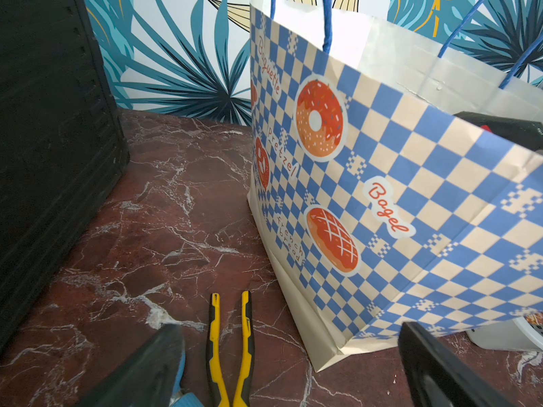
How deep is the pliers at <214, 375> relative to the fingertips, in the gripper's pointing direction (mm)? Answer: ~70 mm
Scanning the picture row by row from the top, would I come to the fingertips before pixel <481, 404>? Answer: yes
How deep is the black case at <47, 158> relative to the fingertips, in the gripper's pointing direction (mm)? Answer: ~166 mm
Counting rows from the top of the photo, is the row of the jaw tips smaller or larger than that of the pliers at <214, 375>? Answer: smaller
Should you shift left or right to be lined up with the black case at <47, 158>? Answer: left
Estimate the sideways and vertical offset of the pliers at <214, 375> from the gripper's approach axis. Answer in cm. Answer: left by 7.7 cm; down by 16.3 cm
